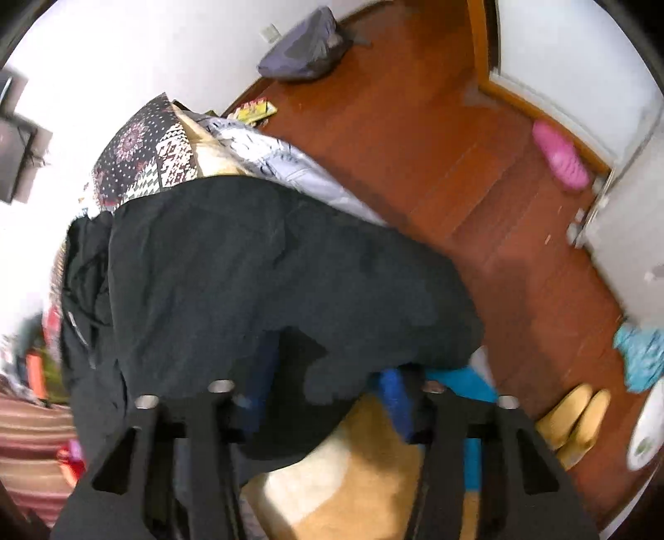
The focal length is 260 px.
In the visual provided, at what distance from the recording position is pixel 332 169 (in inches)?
31.02

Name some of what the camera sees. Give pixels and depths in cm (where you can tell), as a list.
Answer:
- colourful blanket (366, 466): 9.2 cm
- red-brown floor (415, 136): 69.5 cm
- grey bag (301, 53)
- pink slipper (560, 158)

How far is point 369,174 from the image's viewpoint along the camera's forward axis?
2.405 ft

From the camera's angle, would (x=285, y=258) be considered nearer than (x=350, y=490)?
No

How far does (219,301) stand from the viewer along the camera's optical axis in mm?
133

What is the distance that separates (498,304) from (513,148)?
1.596ft

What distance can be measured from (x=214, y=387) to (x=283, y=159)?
391 millimetres

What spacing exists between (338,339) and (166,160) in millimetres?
395

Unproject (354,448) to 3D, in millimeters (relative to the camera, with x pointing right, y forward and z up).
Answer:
(14, 98, -80)

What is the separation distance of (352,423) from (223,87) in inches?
56.92

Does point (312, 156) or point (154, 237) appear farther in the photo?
point (312, 156)

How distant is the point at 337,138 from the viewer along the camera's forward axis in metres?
0.808

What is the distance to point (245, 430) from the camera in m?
0.060

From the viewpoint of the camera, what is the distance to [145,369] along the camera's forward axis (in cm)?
12.2

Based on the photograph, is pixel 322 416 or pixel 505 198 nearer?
pixel 322 416

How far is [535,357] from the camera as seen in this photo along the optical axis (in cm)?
45.8

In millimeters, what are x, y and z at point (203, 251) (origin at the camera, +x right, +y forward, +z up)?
(-74, 145, 14)

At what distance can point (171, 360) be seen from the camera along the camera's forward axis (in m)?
0.123
